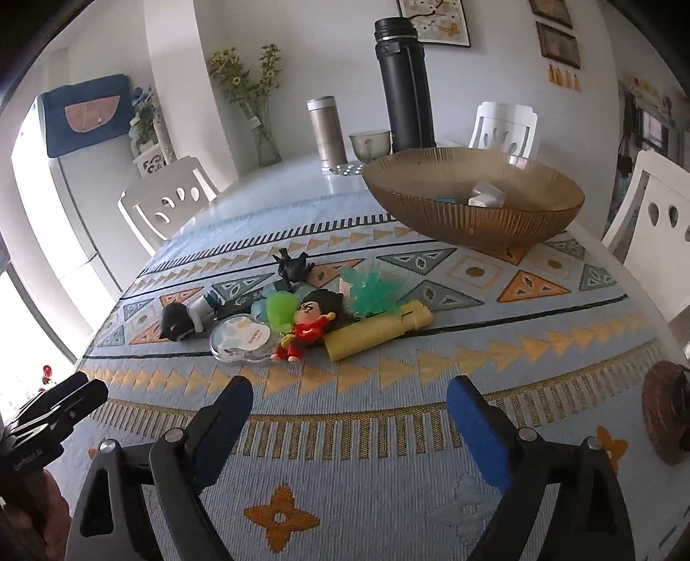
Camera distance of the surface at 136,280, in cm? It's about 37.1 centimeters away.
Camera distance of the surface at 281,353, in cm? It's about 17.6 centimeters away.
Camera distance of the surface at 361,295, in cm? It's about 19.5 centimeters away.
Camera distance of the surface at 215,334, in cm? It's about 20.3 centimeters away.
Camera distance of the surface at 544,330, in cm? It's about 16.4 centimeters away.
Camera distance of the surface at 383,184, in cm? It's about 30.9 centimeters away.
